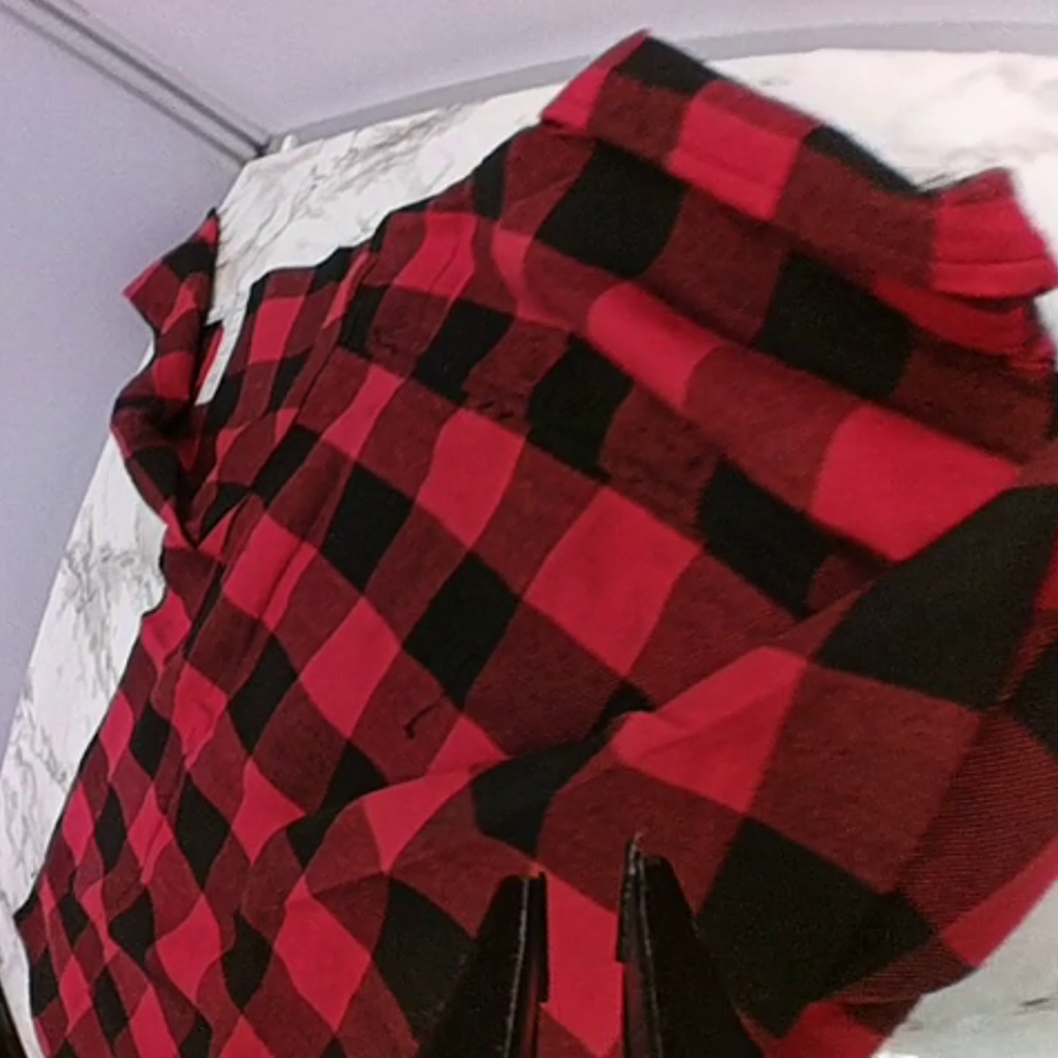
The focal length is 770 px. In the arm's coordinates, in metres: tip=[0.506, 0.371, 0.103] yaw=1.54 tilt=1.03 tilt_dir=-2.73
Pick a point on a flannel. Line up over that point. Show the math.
Flannel: pixel (663, 496)
Spot straight below the gripper: (732, 881)
Gap right in the image ≈ -0.020 m
Gap up in the image ≈ 0.098 m
Image right, in the arm's axes = (cos(yaw), sin(yaw)) = (cos(1.54), sin(1.54)) = (0.031, 1.000)
Image up, in the arm's axes = (-sin(yaw), cos(yaw)) = (-1.000, 0.031)
Move = gap right * image right + gap up * image up = -0.020 * (0.031, 1.000) + 0.098 * (-1.000, 0.031) = (-0.099, -0.017) m
Target = tip + move = (0.506, 0.371) + (-0.099, -0.017) = (0.407, 0.354) m
Distance to move = sqrt((-0.099)^2 + (-0.017)^2) = 0.100 m
Already lined up (within 0.02 m)? 0.100 >= 0.02, so no
